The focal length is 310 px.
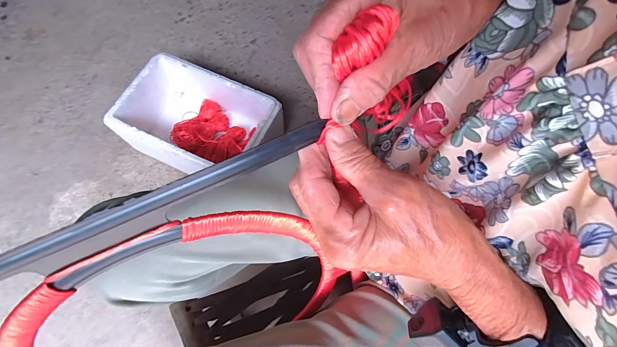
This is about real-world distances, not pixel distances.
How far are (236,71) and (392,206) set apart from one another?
880mm

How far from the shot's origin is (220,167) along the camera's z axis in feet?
0.594

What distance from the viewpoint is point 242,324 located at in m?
0.443

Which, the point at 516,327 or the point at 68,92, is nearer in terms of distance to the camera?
the point at 516,327

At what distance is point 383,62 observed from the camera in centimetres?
16.8

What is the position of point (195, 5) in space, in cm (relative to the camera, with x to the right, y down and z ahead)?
(-38.4, -56.7, 104.8)

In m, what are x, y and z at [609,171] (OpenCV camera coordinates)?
(0.128, -0.001, 0.132)

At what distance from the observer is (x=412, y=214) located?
0.164 m

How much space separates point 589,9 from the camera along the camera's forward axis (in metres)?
0.132

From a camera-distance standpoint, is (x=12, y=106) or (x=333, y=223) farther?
(x=12, y=106)

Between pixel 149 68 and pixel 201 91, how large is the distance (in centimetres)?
13.0

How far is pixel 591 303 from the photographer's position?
145 millimetres

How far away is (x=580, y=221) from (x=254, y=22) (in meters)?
1.064

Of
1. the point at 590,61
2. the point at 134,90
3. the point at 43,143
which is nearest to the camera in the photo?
the point at 590,61

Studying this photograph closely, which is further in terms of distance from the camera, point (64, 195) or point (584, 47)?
point (64, 195)

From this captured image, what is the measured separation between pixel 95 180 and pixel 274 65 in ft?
1.916

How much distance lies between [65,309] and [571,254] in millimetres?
879

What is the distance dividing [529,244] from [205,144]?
2.286ft

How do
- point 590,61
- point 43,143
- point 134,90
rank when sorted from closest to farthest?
point 590,61
point 134,90
point 43,143

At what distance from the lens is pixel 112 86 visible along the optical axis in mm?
921

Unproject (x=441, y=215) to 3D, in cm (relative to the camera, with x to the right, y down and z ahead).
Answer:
(7.2, 2.3, 16.7)

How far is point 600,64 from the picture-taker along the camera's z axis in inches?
4.99

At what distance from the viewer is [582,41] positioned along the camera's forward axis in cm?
13.5
